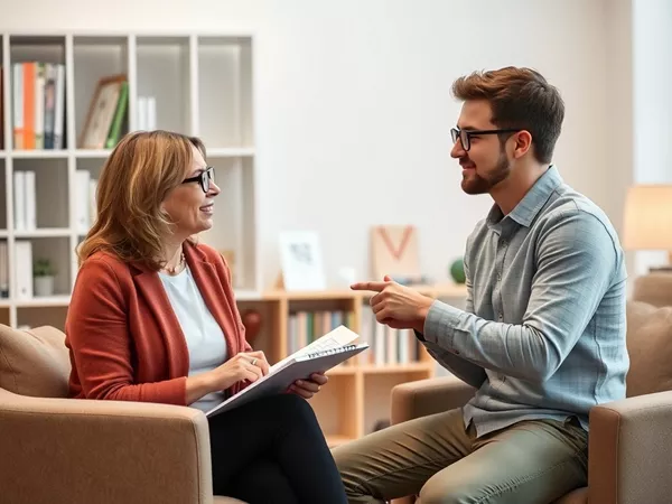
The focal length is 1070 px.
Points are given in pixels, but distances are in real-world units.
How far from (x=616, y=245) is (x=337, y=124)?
262 cm

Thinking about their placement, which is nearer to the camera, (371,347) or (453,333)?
(453,333)

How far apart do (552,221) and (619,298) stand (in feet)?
0.77

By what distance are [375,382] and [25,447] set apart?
112 inches

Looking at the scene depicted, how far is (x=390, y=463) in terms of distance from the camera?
2.54m

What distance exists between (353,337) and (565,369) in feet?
1.58

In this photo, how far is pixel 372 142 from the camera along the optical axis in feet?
16.0

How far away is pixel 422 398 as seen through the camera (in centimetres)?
280

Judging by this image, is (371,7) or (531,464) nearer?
(531,464)

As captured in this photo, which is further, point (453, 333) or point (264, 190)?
point (264, 190)

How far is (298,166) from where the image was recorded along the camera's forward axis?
482cm

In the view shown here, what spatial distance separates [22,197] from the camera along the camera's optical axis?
14.4ft

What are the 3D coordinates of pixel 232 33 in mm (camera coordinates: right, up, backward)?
(-430, 908, -4438)

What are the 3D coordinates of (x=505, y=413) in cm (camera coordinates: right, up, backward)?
(39, -37, -243)

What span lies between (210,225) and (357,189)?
230 centimetres

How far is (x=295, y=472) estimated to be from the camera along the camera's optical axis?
234 cm

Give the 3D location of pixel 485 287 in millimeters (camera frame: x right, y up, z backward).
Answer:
(357, -84, -2555)

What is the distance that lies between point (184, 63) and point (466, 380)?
2496 mm

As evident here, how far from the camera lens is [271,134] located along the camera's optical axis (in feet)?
15.7

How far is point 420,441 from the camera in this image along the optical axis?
8.43 feet

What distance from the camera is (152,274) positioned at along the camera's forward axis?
96.6 inches
